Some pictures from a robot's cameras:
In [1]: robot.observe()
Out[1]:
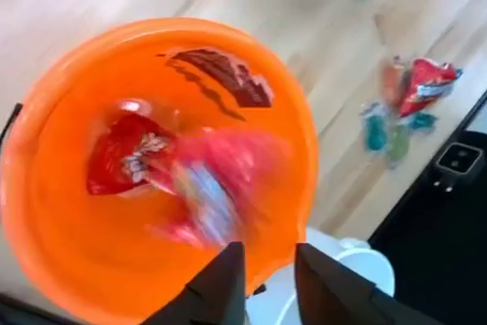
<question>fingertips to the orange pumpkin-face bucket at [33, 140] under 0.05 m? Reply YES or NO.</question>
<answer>NO</answer>
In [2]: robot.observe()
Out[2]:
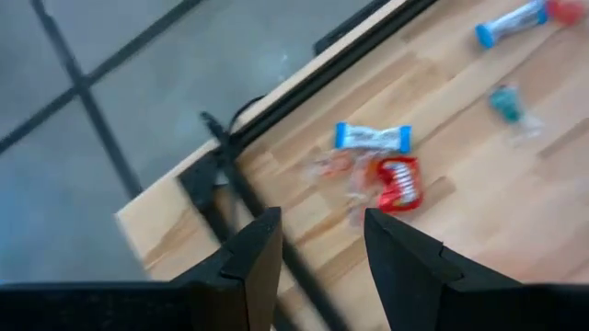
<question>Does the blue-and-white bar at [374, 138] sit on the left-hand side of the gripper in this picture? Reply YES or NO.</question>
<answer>NO</answer>
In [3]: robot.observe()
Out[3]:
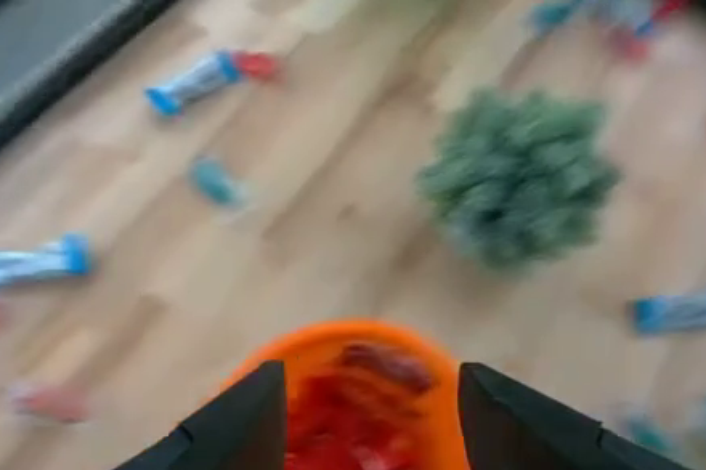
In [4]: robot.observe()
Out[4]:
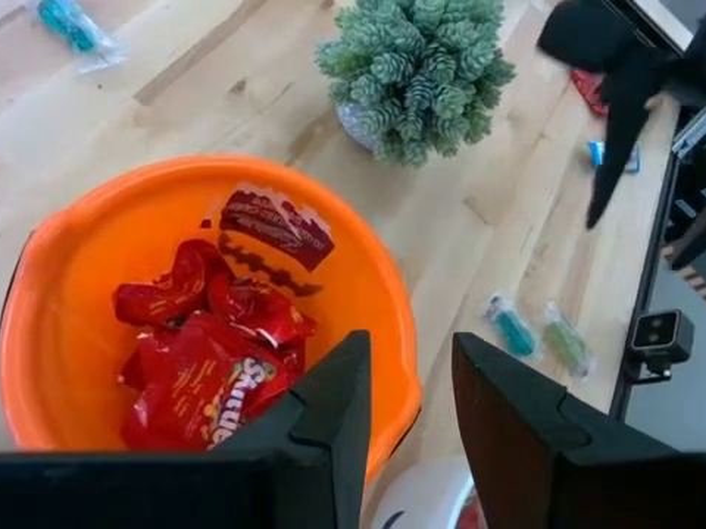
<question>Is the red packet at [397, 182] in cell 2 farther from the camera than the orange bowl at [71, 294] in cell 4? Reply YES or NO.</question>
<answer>YES</answer>
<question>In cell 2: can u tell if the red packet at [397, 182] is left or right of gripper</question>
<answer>right</answer>
